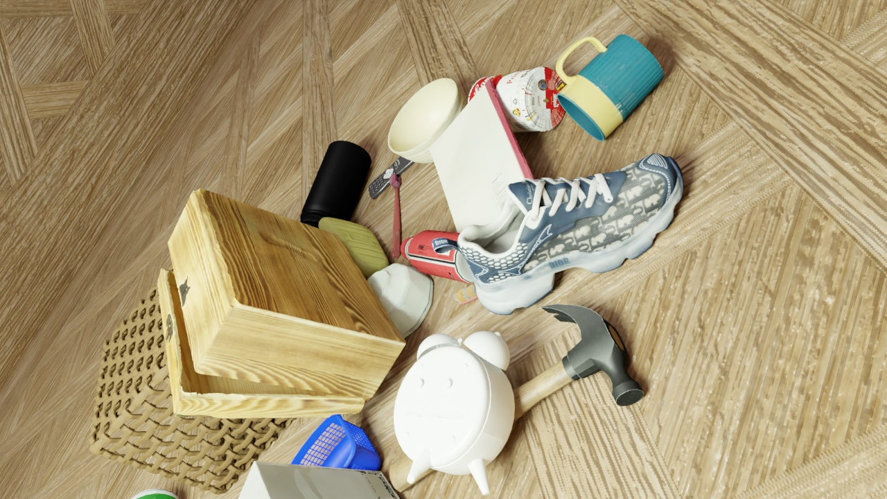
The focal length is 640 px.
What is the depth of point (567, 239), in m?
0.644
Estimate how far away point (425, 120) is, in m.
1.010
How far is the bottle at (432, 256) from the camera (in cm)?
86.6
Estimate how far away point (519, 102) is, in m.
0.873
